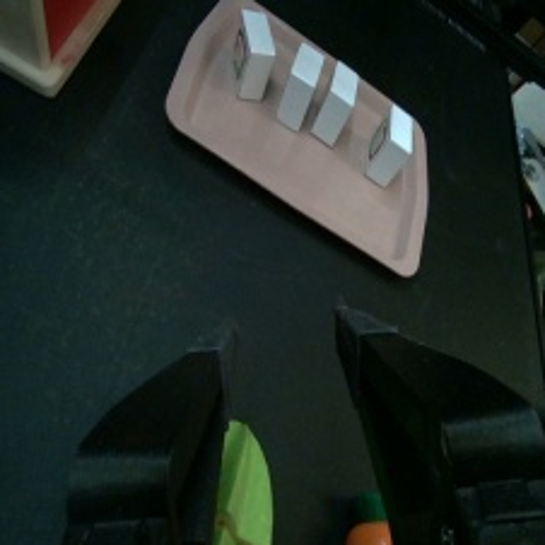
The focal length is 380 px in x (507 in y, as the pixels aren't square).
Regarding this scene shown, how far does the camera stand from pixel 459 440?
71 mm

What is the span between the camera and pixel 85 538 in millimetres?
70

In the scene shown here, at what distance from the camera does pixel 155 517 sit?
0.230 feet

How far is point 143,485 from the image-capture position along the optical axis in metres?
0.070

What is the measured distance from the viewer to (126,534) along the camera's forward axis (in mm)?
70
